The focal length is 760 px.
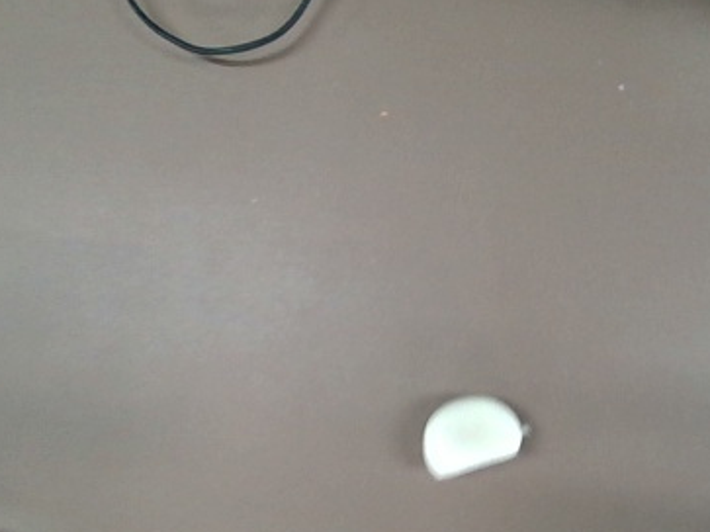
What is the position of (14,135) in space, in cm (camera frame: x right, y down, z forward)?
(-23.8, -9.0, 55.3)

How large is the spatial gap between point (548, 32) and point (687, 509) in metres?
0.323

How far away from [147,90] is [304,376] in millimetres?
225

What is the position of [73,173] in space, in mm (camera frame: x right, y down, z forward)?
(-195, -63, 544)

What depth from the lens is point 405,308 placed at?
50.2 cm

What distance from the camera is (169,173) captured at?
0.534 metres

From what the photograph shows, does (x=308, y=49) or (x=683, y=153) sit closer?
(x=683, y=153)

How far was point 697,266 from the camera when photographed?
0.479 m

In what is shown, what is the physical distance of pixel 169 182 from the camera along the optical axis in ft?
1.750

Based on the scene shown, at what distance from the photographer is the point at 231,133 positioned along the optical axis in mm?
531

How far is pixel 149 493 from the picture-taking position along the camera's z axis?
512 millimetres

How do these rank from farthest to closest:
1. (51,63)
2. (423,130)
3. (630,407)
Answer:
(51,63), (423,130), (630,407)

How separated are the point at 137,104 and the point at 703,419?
432 millimetres

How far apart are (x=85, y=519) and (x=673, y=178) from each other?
45.7cm

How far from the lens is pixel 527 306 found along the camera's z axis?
49.1cm

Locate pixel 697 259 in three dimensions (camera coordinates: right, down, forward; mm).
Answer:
(220, -4, 479)

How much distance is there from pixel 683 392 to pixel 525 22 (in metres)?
0.262

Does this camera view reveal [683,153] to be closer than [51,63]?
Yes

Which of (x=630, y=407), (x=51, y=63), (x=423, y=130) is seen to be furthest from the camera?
(x=51, y=63)

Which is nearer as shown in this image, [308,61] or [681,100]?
[681,100]

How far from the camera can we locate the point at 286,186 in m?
0.522

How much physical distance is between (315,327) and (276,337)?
1.08 inches

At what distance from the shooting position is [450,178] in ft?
1.664
